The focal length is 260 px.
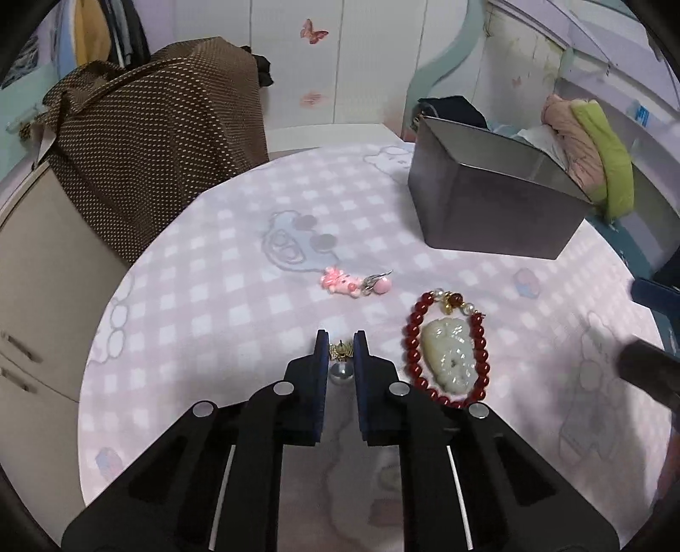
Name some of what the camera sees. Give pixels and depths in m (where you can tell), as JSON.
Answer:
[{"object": "pale jade pendant", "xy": [451, 355], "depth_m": 0.123}, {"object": "pink checked tablecloth", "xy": [221, 289], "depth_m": 0.149}, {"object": "cabinets", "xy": [38, 297]}, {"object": "brown dotted cloth", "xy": [157, 140], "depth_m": 0.380}, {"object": "small pearl earring", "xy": [341, 361], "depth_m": 0.125}]

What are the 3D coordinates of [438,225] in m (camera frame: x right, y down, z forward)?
(0.066, -0.032, 0.165)

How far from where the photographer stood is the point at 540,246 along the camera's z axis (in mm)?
169

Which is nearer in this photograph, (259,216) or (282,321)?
(282,321)

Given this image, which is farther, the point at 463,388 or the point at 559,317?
the point at 559,317

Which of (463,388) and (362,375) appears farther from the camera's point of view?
(463,388)

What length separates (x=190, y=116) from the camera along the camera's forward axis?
1.218 ft

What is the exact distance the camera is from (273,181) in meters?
0.224

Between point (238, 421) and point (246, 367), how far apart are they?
62mm

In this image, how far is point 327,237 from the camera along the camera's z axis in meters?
0.181

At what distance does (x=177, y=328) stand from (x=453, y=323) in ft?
0.526

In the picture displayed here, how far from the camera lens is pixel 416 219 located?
0.652 ft

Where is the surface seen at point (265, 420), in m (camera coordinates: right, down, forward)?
(-0.021, 0.042, 0.063)

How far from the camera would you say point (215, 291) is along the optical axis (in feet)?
0.484

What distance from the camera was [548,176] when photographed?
185 mm

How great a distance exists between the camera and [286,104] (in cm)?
103.5

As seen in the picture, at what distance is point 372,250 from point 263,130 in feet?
2.772

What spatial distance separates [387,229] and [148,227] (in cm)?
65.5
